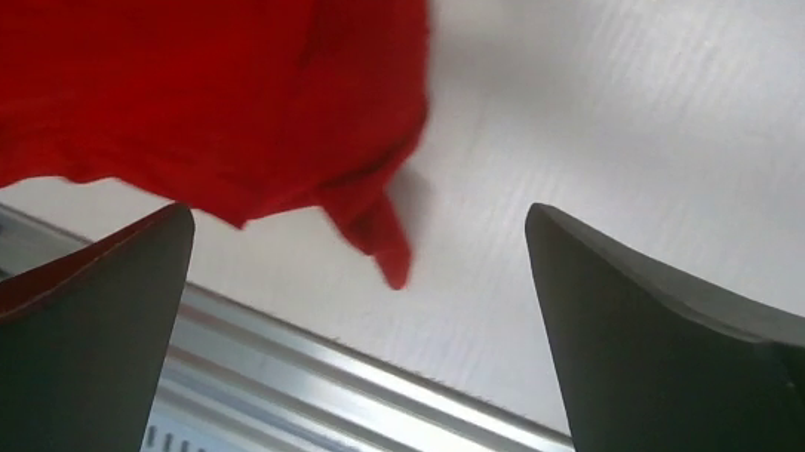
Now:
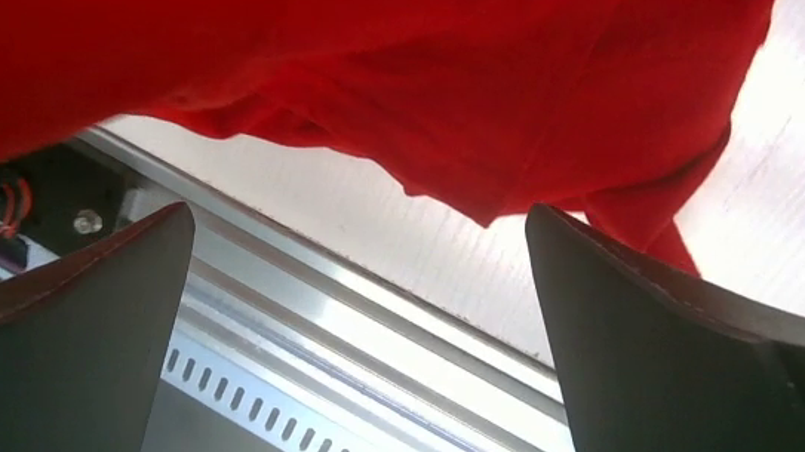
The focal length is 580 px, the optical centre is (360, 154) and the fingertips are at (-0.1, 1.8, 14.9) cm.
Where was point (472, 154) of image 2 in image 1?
[223, 168]
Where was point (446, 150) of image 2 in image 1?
[203, 167]
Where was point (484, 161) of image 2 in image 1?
[233, 173]
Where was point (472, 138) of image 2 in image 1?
[222, 154]
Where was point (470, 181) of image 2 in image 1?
[225, 191]
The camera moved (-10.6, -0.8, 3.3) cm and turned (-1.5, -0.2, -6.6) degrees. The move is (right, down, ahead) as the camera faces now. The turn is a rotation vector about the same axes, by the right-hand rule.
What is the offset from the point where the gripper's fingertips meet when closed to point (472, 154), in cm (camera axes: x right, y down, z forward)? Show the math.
In image 1: (223, 168)
Lens distortion: small
Without the rotation = (223, 168) rotated by (1.5, 0.2, 6.6) degrees = (225, 137)
Shift in x = 225 - 472 = -247 px
Pixels from centre = 225 - 360 = -135 px
Depth = (focal length · move right - pixels from centre · move ahead) / shift = (580 · (-10.6) - (-135) · 3.3) / (-247) = (-6148 - (-445.5)) / (-247) = -5702.5 / (-247) = 23.1 cm
Right of the camera = (x - centre x) · depth / focal length = (472 - 360) · 23.1 / 580 = 4.5 cm
Down from the camera = (y - centre y) · depth / focal length = (154 - 154) · 23.1 / 580 = 0.0 cm
Offset = (right, down, depth) - fingertips = (4.5, 0.0, 23.1) - (-0.1, 1.8, 14.9) = (4.6, -1.8, 8.2) cm
If I closed now, would that point be between the fingertips? no
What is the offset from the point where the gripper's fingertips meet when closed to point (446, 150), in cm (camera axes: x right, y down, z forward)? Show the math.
In image 1: (203, 167)
Lens distortion: small
Without the rotation = (203, 167) rotated by (1.5, 0.2, 6.6) degrees = (206, 134)
Shift in x = 206 - 446 = -240 px
Pixels from centre = 206 - 360 = -154 px
Depth = (focal length · move right - pixels from centre · move ahead) / shift = (580 · (-10.6) - (-154) · 3.3) / (-240) = (-6148 - (-508.2)) / (-240) = -5639.8 / (-240) = 23.5 cm
Right of the camera = (x - centre x) · depth / focal length = (446 - 360) · 23.5 / 580 = 3.5 cm
Down from the camera = (y - centre y) · depth / focal length = (150 - 154) · 23.5 / 580 = -0.2 cm
Offset = (right, down, depth) - fingertips = (3.5, -0.2, 23.5) - (-0.1, 1.8, 14.9) = (3.6, -2.0, 8.6) cm
If I closed now, would that point be between the fingertips? no
